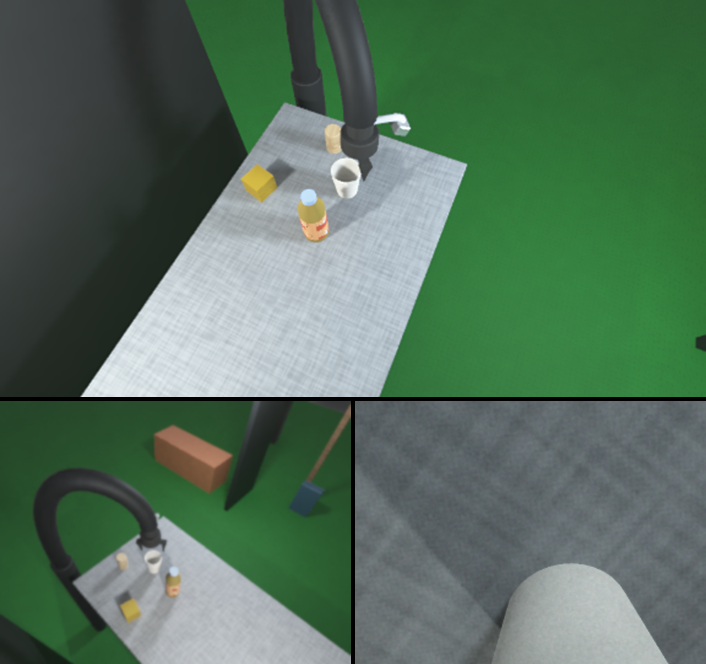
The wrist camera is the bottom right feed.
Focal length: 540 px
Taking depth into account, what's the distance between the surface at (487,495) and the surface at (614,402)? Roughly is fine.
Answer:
0.05 m
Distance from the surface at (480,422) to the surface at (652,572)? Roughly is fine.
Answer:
0.08 m
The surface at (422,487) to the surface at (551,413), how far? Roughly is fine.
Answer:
0.05 m
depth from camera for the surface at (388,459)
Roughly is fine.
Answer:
0.18 m
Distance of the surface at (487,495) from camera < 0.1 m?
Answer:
no
